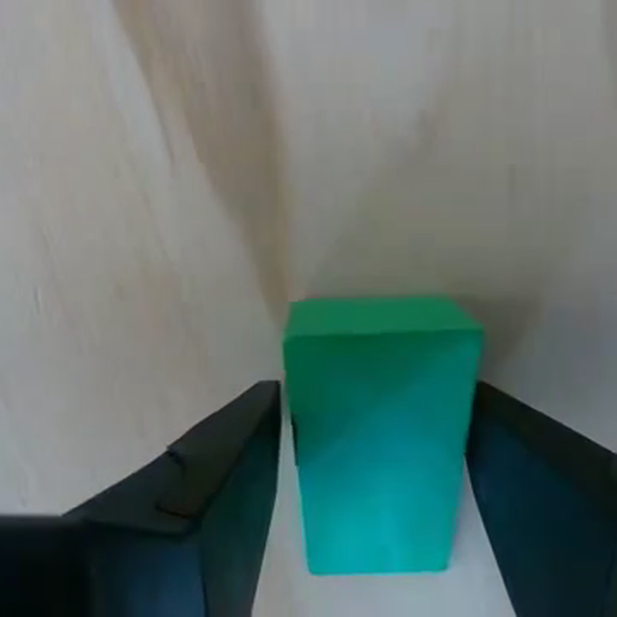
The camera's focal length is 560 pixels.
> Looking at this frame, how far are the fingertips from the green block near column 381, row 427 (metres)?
0.012 metres.
